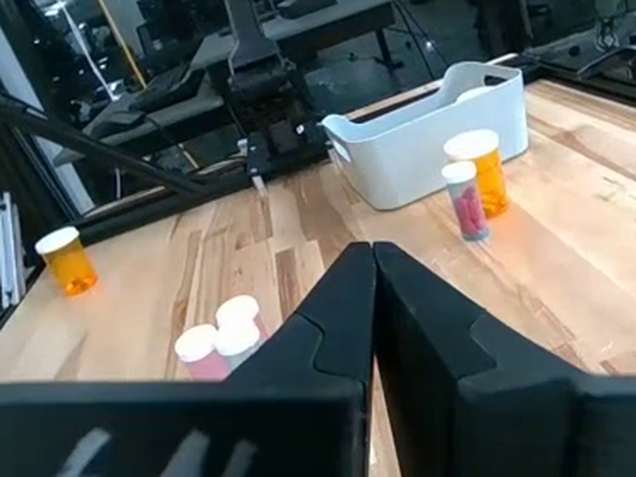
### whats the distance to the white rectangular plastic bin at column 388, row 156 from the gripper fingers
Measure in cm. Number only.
41.7

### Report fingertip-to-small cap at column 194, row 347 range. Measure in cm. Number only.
26.0

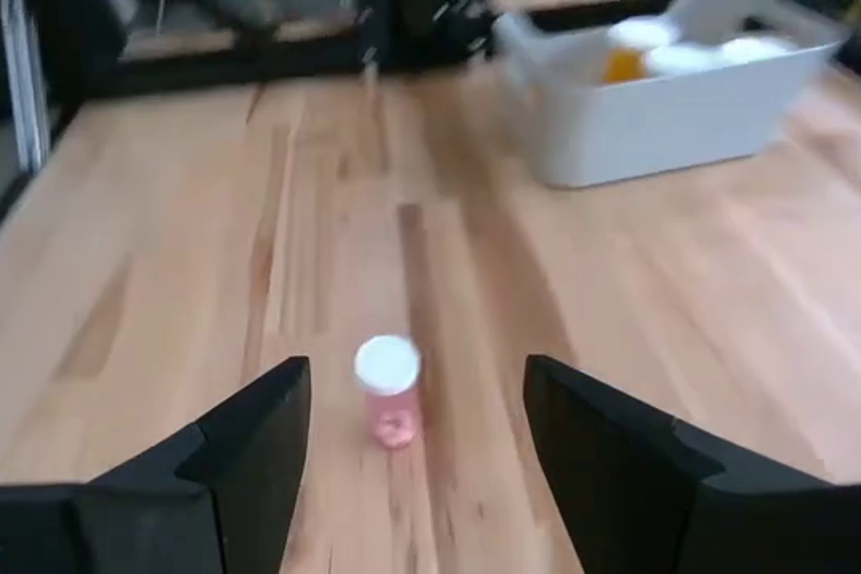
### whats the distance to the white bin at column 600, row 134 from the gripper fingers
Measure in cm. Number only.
28.8

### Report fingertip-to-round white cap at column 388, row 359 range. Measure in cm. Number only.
10.6

